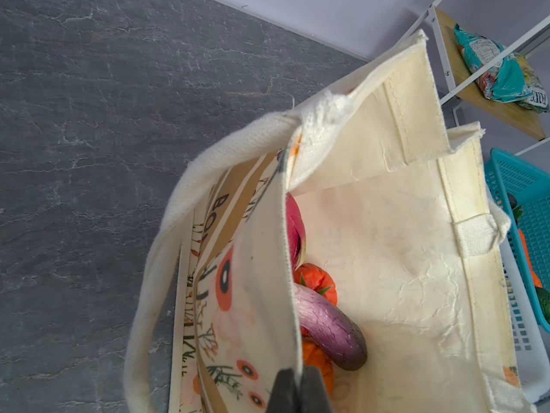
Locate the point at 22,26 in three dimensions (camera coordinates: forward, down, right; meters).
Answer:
(0.392, -0.209, -0.313)

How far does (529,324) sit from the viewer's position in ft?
1.434

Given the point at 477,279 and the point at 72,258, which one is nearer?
the point at 477,279

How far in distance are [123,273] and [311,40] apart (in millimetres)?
560

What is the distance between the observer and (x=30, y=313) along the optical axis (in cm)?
28.8

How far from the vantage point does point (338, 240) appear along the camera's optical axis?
349 mm

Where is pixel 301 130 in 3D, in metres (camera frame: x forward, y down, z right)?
(0.112, -0.027, 0.011)

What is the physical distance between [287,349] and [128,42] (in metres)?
0.491

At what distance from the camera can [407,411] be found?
254 millimetres

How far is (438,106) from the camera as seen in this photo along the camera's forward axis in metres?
0.175

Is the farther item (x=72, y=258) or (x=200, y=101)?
(x=200, y=101)

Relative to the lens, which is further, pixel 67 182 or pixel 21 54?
pixel 21 54

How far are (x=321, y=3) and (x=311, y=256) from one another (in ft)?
1.674

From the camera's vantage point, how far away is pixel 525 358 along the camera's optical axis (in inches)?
16.91

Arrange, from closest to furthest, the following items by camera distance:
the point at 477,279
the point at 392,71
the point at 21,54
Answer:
1. the point at 392,71
2. the point at 477,279
3. the point at 21,54

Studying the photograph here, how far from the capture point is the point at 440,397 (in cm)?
24.6

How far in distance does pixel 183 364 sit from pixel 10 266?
7.57 inches

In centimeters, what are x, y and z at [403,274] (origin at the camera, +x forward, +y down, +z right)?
(30.6, 6.9, 14.1)

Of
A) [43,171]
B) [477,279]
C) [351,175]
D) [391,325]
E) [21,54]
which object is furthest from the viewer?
[21,54]

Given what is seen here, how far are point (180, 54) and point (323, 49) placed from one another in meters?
0.317

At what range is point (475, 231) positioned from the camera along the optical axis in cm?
25.0

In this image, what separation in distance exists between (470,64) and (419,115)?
46.0 cm

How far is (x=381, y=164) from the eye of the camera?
0.213 m
